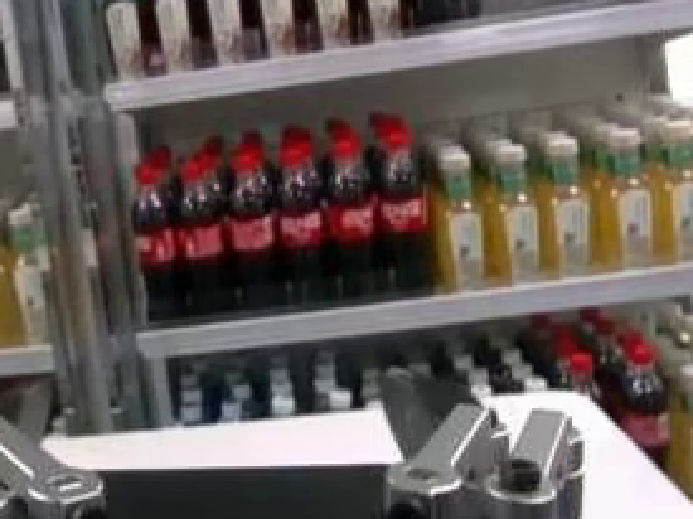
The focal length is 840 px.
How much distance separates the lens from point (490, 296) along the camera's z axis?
118.8 centimetres

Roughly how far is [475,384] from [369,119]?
0.465 meters

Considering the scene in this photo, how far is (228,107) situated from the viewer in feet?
4.720

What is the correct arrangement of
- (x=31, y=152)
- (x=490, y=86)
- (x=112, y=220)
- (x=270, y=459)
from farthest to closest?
1. (x=490, y=86)
2. (x=112, y=220)
3. (x=31, y=152)
4. (x=270, y=459)

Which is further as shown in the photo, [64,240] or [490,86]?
[490,86]

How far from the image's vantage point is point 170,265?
3.859 feet

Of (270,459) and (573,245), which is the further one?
(573,245)

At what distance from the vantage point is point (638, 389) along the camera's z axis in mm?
1220

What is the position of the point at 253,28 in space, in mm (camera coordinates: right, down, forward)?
(-135, -331, 1183)

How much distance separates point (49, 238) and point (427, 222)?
20.66 inches

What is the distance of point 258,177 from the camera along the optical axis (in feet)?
3.888

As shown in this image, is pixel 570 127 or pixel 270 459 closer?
pixel 270 459

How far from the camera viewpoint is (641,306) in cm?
145.0

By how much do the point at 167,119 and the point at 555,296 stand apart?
70.0 cm

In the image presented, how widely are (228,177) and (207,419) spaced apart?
37.8 centimetres

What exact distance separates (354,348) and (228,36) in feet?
1.820

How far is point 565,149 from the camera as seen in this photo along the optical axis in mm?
1183

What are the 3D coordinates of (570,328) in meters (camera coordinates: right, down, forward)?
(0.334, 0.104, 1.365)

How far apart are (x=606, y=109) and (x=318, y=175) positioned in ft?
1.650

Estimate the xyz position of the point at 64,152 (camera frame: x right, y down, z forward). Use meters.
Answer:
(-0.364, -0.138, 1.032)

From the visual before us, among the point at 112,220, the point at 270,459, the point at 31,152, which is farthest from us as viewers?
the point at 112,220

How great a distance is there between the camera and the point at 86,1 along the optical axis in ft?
3.683

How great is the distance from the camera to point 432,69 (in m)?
1.474
